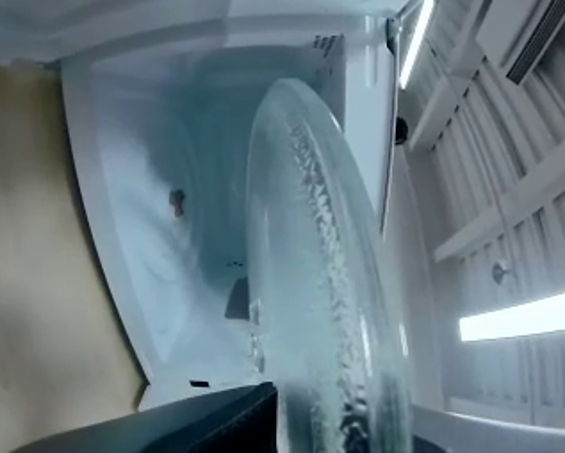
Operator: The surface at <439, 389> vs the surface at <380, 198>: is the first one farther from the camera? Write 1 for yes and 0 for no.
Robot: 1
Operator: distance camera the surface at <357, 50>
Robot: 6.3 in
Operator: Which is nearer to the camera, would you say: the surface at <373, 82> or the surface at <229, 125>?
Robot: the surface at <373, 82>
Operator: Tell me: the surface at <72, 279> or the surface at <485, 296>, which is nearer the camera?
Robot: the surface at <72, 279>
